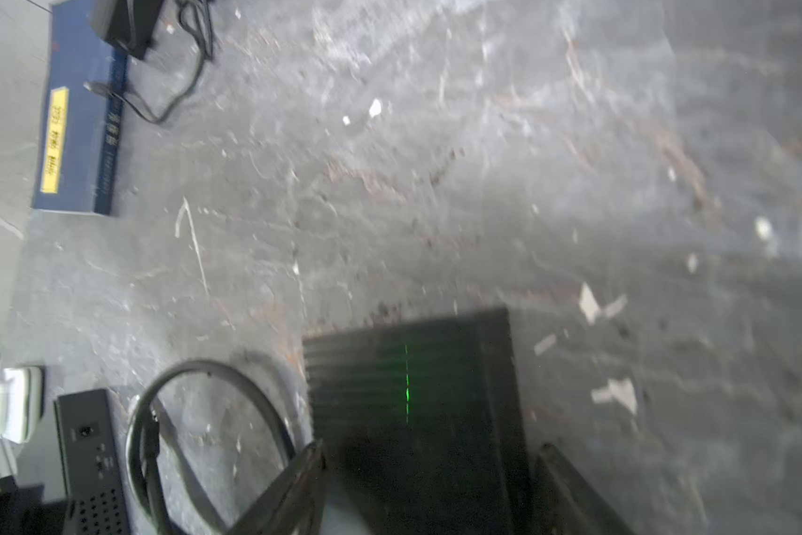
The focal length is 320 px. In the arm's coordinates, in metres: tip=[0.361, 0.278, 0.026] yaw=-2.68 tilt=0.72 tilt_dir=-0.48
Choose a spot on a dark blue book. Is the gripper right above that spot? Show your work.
Dark blue book: at (82, 117)
Where the gripper would land: (429, 458)
Error right in the picture: about -0.340 m
Error up in the picture: about 0.199 m
Picture right, in the arm's axes = (cos(yaw), sin(yaw)) = (cos(-2.68), sin(-2.68)) = (-0.895, -0.445)
Picture up, in the arm's axes = (-sin(yaw), cos(yaw)) = (0.445, -0.895)
Move = error right * picture right + error up * picture up = -0.340 * (-0.895, -0.445) + 0.199 * (0.445, -0.895) = (0.393, -0.027) m
Target = tip + move = (0.361, 0.278) + (0.393, -0.027) = (0.754, 0.251) m
Distance to move = sqrt(0.393^2 + (-0.027)^2) = 0.394 m
Lined up (within 0.02 m)? 0.394 >= 0.02, so no
